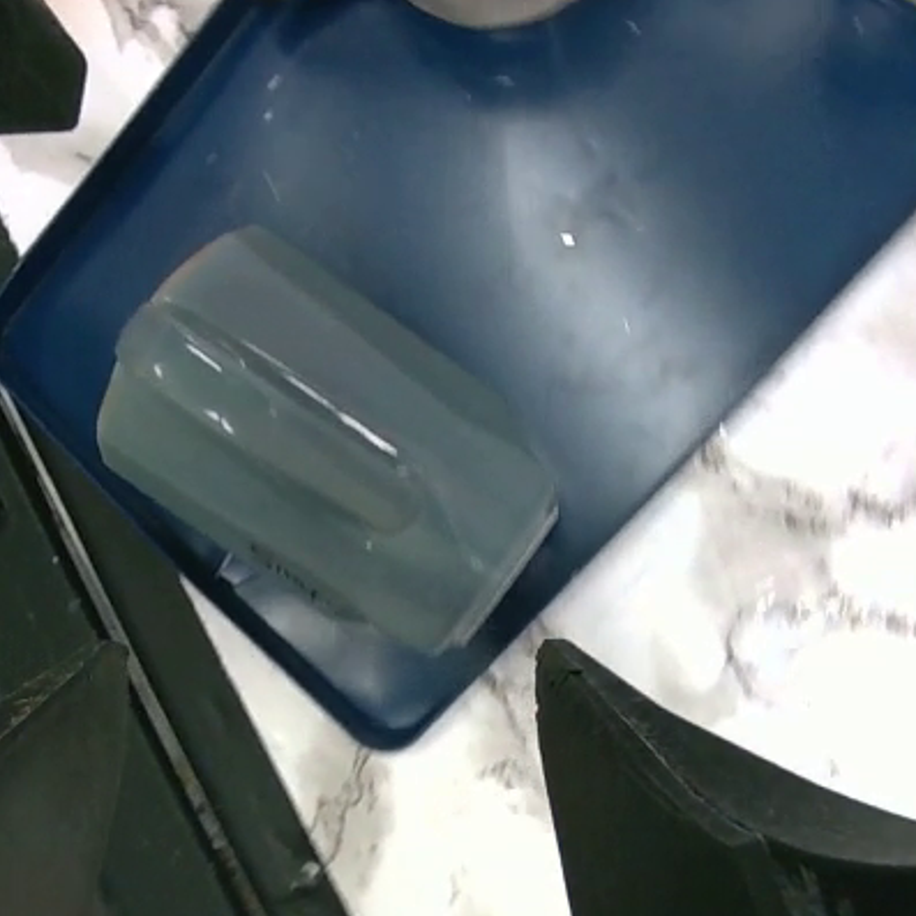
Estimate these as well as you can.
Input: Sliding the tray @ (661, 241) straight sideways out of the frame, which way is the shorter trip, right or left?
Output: right
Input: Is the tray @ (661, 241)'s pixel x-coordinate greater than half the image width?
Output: yes
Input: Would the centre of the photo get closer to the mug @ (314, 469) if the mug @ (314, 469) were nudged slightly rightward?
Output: yes
